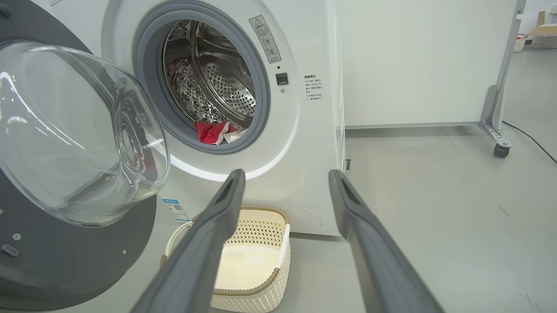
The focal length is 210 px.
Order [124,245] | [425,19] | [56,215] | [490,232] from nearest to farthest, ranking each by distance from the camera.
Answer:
[56,215] < [124,245] < [490,232] < [425,19]

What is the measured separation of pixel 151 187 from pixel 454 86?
103.6 cm

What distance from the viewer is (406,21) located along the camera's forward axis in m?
0.708

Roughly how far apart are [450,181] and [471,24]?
52.0cm

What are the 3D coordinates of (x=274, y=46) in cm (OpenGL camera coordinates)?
(-0.6, 21.5, -35.7)

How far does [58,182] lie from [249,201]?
0.378 meters

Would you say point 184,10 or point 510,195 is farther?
point 510,195

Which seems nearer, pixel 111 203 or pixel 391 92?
pixel 111 203

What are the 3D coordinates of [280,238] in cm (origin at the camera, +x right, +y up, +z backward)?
(0.6, -17.4, -55.9)

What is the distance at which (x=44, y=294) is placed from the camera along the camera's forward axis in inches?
8.25

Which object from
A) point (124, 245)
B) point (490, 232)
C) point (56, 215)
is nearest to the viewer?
point (56, 215)

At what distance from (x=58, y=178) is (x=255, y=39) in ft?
1.148

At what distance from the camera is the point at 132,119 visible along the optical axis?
35.5 centimetres

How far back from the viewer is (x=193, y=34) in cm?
63.7

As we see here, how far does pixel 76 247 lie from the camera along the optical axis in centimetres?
25.9

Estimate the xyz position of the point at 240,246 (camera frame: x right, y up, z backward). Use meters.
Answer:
(-0.108, -0.211, -0.605)

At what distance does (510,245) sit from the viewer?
18.35 inches

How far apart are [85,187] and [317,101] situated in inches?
14.74

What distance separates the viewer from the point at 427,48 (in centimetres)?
73.4

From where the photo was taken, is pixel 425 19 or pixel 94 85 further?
pixel 425 19

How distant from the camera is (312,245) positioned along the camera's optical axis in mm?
586

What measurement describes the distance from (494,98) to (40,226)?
1241mm

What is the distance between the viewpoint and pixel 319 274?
510 millimetres
